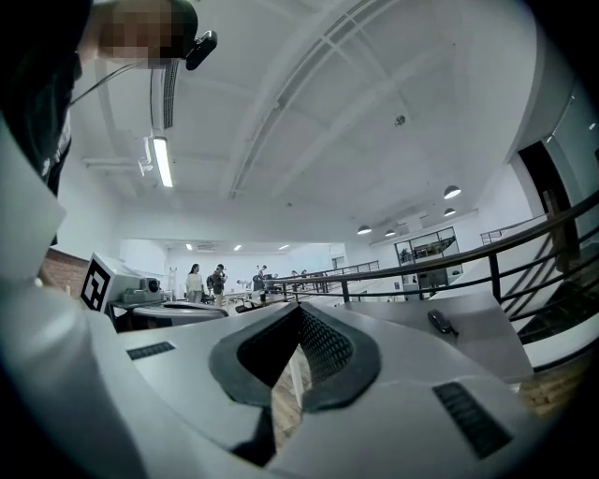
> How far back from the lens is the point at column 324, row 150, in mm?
2742 millimeters
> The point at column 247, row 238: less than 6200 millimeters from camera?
Yes
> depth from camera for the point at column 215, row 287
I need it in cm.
329.3 centimeters
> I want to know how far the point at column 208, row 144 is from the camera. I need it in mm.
2129 millimeters
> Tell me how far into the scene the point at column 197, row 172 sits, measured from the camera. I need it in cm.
272.6 centimeters
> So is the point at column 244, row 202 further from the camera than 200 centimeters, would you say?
Yes
